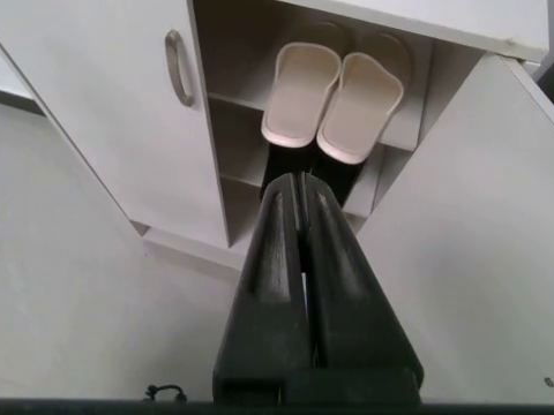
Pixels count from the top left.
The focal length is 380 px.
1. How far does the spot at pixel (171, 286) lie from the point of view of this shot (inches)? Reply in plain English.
The spot at pixel (171, 286) is at a depth of 38.7 inches.
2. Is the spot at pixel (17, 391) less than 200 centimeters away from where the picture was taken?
Yes
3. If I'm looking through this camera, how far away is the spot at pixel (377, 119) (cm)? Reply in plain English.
Measured from the camera, the spot at pixel (377, 119) is 51.1 centimeters away.
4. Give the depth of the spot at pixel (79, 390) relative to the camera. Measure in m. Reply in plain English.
Along the camera's viewing axis, the spot at pixel (79, 390) is 0.916 meters out.
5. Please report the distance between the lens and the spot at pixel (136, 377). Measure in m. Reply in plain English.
The camera is separated from the spot at pixel (136, 377) by 0.927 meters.
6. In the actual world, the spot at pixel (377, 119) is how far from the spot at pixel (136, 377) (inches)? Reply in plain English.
The Euclidean distance from the spot at pixel (377, 119) to the spot at pixel (136, 377) measures 33.0 inches.
